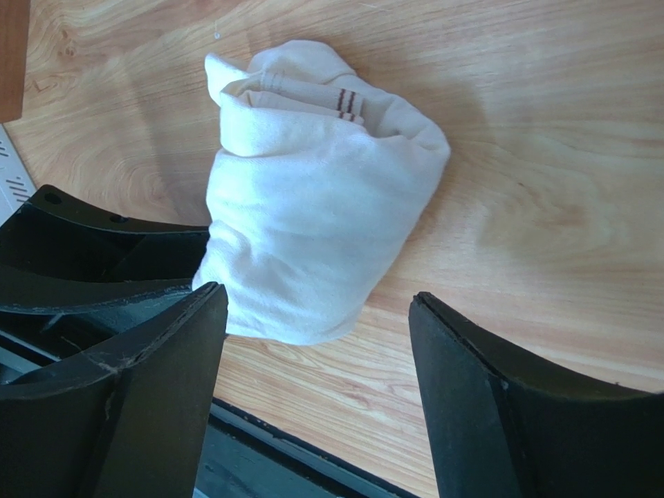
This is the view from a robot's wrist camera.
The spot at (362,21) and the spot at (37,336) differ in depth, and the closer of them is the spot at (362,21).
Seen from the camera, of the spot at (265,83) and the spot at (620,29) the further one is the spot at (265,83).
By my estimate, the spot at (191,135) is 9 inches from the camera.
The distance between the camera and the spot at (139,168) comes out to 11 inches.
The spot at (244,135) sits 6 inches from the camera.
